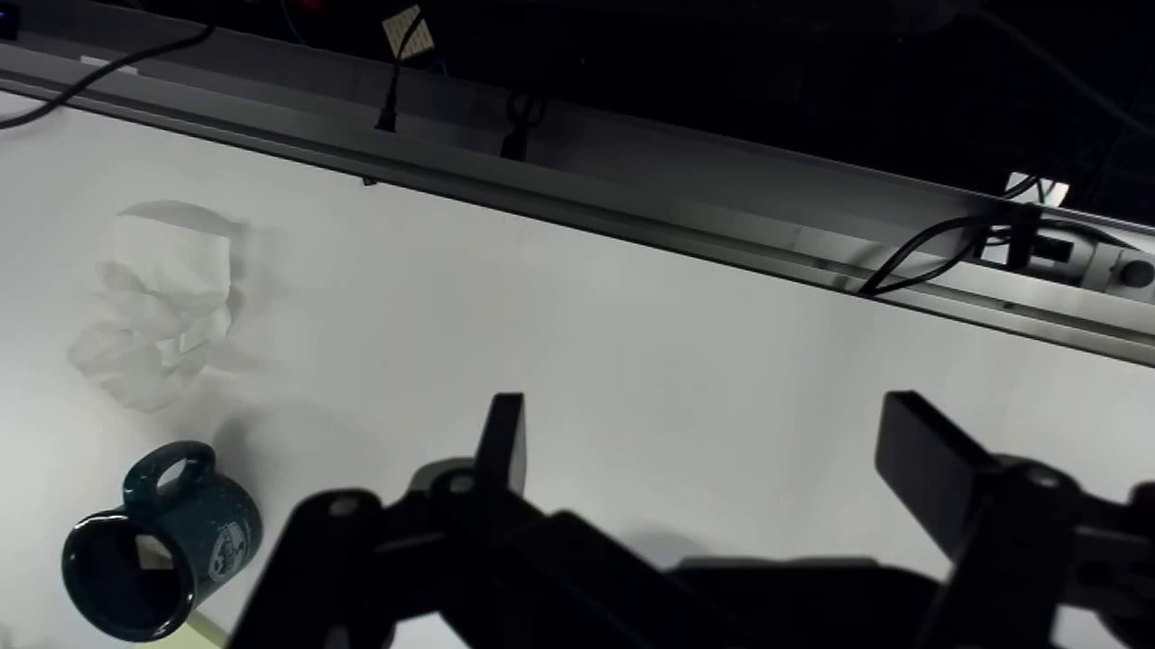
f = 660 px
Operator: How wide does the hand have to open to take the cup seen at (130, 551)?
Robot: 89 millimetres
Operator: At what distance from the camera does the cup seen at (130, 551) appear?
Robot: 523 millimetres
